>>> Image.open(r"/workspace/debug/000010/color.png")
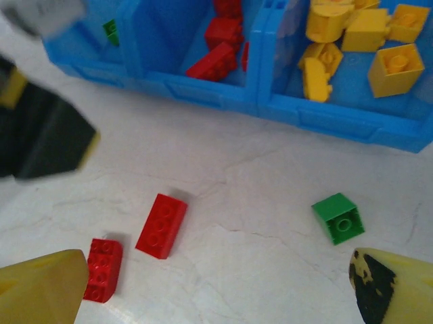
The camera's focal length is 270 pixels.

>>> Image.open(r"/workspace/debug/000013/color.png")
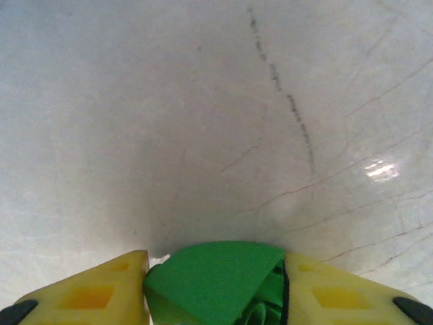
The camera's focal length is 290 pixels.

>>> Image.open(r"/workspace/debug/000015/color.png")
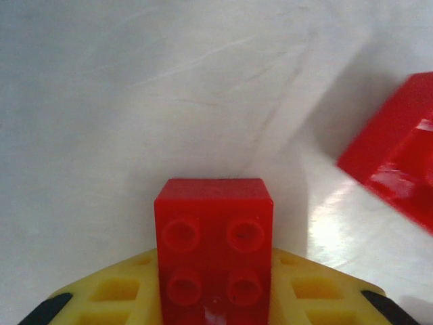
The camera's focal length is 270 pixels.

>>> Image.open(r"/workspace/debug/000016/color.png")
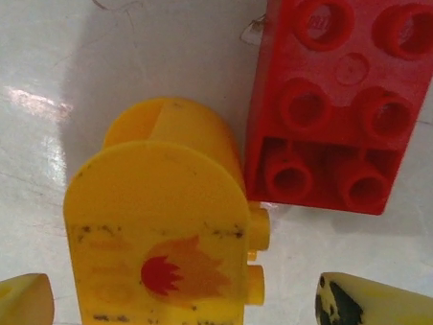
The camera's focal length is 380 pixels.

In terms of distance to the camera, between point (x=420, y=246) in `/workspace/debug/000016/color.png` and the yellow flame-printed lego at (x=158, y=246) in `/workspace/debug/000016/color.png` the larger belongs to point (x=420, y=246) in `/workspace/debug/000016/color.png`.
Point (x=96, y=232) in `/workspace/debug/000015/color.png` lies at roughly 0.096 m from the camera.
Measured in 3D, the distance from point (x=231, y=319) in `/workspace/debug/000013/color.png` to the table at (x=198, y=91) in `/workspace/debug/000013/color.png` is 0.058 m.
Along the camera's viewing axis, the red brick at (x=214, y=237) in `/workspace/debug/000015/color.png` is 0.070 m out.
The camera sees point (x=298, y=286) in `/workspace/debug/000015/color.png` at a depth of 0.069 m.
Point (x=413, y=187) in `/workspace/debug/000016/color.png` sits 0.109 m from the camera.
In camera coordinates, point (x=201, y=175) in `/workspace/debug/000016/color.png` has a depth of 0.072 m.
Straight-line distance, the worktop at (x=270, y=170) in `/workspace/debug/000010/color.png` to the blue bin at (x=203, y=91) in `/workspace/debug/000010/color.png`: 0.114 m.
